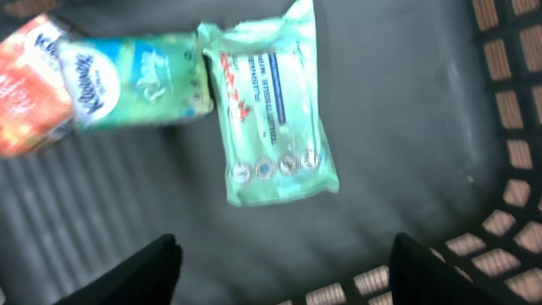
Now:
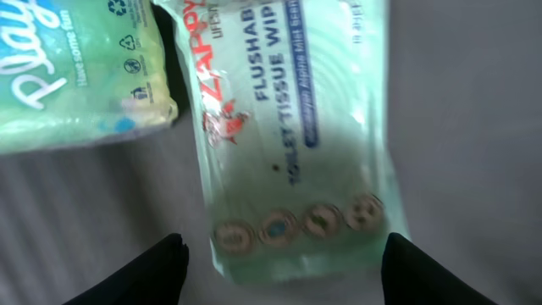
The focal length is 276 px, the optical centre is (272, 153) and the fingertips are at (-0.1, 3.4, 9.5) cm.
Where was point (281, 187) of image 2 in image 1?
[267, 145]
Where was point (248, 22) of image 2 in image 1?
[251, 65]
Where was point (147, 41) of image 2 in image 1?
[200, 71]
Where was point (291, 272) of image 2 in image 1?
[272, 196]
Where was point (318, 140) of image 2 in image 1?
[285, 121]
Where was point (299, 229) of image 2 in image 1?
[276, 169]
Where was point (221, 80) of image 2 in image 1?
[238, 91]
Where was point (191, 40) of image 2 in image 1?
[224, 72]
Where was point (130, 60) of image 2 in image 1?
[192, 81]
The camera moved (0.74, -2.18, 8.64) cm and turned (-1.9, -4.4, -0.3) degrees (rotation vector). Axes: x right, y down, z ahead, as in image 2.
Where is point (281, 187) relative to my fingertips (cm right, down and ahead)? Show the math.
Match in image 1: (267, 145)
Lens distortion: small
Without the rotation = (267, 145) rotated by (1.9, 4.4, 0.3) degrees = (288, 136)
Parallax in y = 136 - 187 = -51 px
Pixels from centre = 136 - 153 = -17 px
Depth = (focal length × move down - pixels from centre × move ahead) / parallax = (276 × (-2.18) - (-17) × 8.64) / (-51) = (-601.68 - (-146.88)) / (-51) = -454.8 / (-51) = 8.9 cm
Right of the camera = (x - centre x) × depth / focal length = (281 - 272) × 8.9 / 276 = 0.3 cm
Down from the camera = (y - centre y) × depth / focal length = (187 - 153) × 8.9 / 276 = 1.1 cm
From the fingertips = (right, down, depth) - fingertips = (0.3, 1.1, 8.9) - (-0.1, 3.4, 9.5) = (0.4, -2.3, -0.6) cm
Between the fingers? no
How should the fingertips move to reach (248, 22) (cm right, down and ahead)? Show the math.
Match in image 1: (251, 65)
Lens distortion: small
Without the rotation = (251, 65) rotated by (1.9, 4.4, 0.3) degrees = (273, 55)
Parallax in y = 55 - 22 = 33 px
Pixels from centre = 55 - 153 = -98 px
Depth = (focal length × move down - pixels from centre × move ahead) / parallax = (276 × (-2.18) - (-98) × 8.64) / 33 = (-601.68 - (-846.72)) / 33 = 245.04 / 33 = 7.4 cm
Right of the camera = (x - centre x) × depth / focal length = (248 - 272) × 7.4 / 276 = -0.6 cm
Down from the camera = (y - centre y) × depth / focal length = (22 - 153) × 7.4 / 276 = -3.5 cm
From the fingertips = (right, down, depth) - fingertips = (-0.6, -3.5, 7.4) - (-0.1, 3.4, 9.5) = (-0.5, -6.9, -2.1) cm
Between the fingers? no
